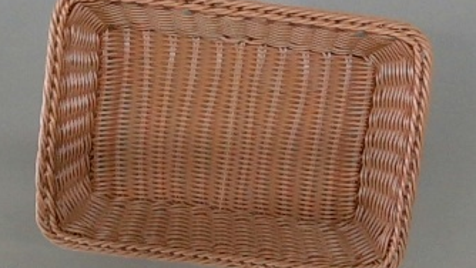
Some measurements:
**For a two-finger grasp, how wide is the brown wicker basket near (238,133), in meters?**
0.240 meters.

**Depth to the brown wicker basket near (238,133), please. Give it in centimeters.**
55.7 centimeters.

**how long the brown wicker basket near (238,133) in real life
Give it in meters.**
0.340 meters.

